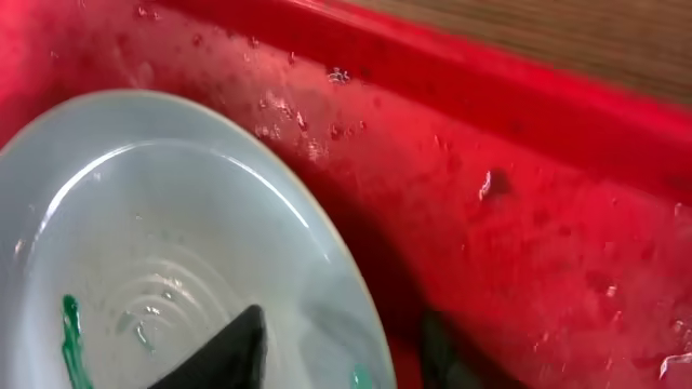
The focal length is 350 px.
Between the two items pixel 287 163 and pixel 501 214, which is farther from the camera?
pixel 287 163

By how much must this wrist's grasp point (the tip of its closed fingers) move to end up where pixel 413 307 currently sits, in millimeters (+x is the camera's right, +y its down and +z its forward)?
(20, -2, 6)

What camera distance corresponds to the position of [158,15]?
0.430ft

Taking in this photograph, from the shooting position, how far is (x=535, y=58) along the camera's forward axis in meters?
0.092

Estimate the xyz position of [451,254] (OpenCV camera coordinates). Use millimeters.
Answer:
(30, 17, 97)

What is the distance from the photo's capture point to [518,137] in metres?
0.092

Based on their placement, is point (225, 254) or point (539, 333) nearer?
point (539, 333)

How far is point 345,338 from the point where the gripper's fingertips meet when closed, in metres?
0.008

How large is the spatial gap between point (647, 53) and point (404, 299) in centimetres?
8.8

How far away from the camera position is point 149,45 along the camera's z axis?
132 mm

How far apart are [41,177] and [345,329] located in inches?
5.34

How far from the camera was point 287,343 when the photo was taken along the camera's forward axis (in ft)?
0.357

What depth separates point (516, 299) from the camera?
92 mm

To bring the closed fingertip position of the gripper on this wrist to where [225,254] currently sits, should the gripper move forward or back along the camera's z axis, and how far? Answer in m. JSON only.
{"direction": "forward", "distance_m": 0.021}

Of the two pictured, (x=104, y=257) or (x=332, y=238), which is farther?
(x=104, y=257)

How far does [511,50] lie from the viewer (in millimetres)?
94

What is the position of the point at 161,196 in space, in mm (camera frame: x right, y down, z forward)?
(-64, 1, 123)

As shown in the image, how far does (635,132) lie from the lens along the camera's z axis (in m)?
0.079

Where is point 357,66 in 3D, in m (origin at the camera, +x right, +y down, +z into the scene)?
(0.004, -0.038, 0.104)

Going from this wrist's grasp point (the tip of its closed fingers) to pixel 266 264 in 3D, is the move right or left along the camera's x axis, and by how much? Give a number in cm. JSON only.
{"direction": "left", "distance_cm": 2.4}

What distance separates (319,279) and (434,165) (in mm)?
46

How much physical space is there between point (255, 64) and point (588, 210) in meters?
0.107

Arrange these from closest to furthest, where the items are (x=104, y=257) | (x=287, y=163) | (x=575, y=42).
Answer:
(x=575, y=42) < (x=287, y=163) < (x=104, y=257)

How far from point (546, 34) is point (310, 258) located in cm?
8.9

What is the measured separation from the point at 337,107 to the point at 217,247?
0.061 meters

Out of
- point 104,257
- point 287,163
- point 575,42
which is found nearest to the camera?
point 575,42

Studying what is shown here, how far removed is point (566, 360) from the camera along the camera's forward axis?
3.49 inches
